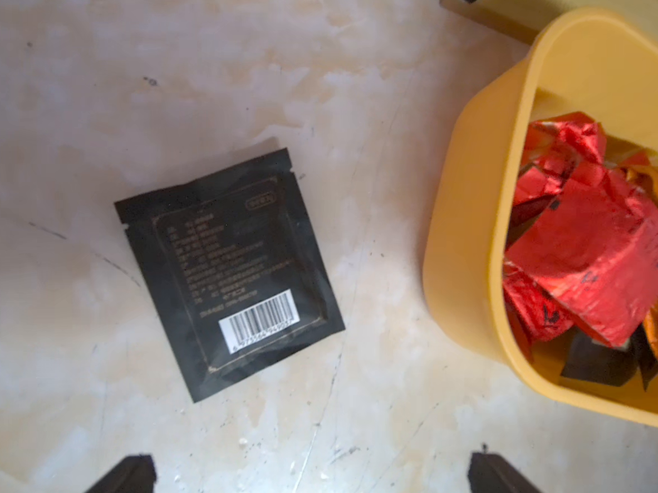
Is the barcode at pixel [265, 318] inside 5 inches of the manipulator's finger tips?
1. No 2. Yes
2
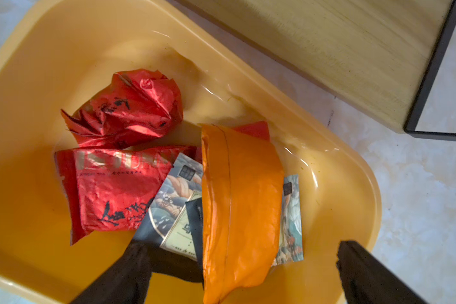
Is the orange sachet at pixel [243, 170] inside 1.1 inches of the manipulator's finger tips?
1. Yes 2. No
2
